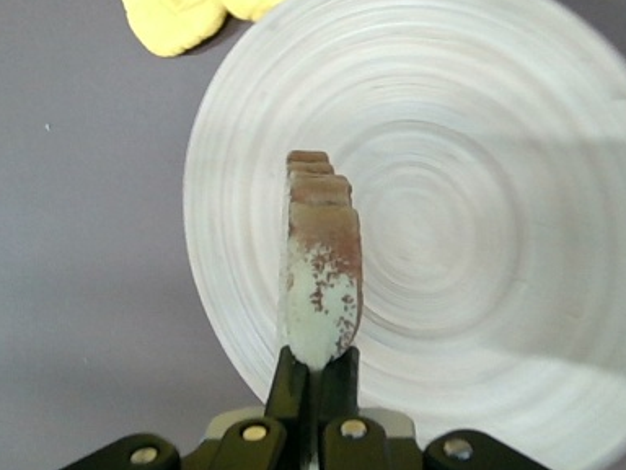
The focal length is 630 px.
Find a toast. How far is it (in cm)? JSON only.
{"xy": [323, 276], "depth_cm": 14.7}
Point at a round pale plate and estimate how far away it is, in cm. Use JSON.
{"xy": [520, 247], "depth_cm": 33.6}
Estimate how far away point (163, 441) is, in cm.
11.5
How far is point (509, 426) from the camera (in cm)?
35.2
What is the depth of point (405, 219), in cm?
37.2
